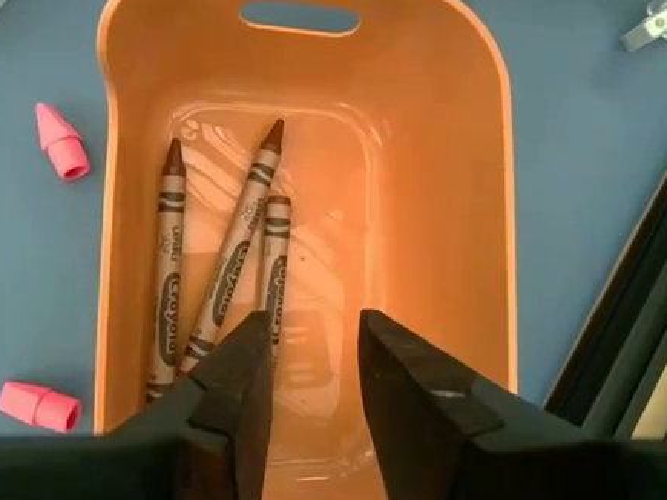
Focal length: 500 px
Question: Depth of the spot at pixel column 331, row 151 from the viewer? Give it in centimetres. Digits only.
Answer: 17.6

Question: the depth at the orange tray at column 129, row 206? Give it in centimetres. Digits only.
Answer: 13.6

Question: Estimate how far from the lens the spot at pixel column 486, row 368 is. Give it in centimetres. Digits only.
Answer: 13.6

Question: Of the two, the spot at pixel column 308, row 175 and the spot at pixel column 575, row 371, which is closest to the camera?
Answer: spot at pixel column 308, row 175

Question: Compute the depth of the spot at pixel column 557, row 114 in camera coordinates. Give it in centimetres. Digits only.
Answer: 21.4

Question: How long would a straight line from the orange tray at column 129, row 206 to the spot at pixel column 575, row 371 be? Give it in centimetres. Digits only.
Answer: 17.5

